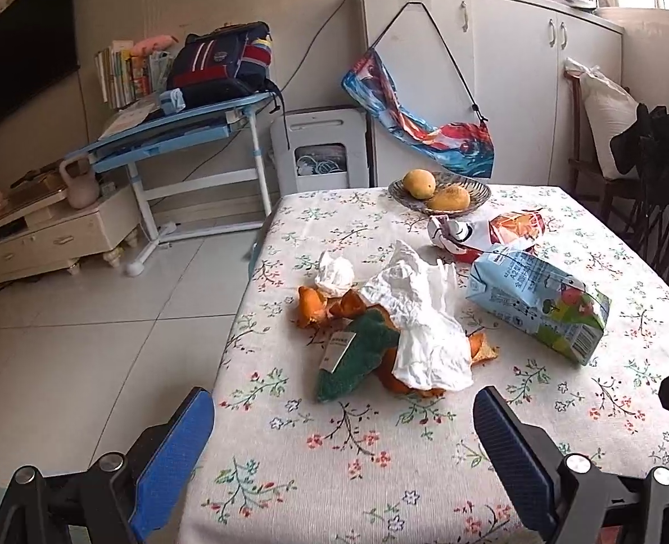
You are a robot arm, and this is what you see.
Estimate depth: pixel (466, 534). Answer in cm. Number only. 13.9
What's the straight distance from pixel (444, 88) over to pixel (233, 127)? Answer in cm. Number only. 78.0
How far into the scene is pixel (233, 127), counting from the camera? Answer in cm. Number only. 105.2
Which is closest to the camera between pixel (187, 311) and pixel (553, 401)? pixel (553, 401)
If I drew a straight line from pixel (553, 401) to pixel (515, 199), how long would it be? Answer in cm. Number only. 38.5
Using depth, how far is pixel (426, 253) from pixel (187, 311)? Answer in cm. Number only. 91.7
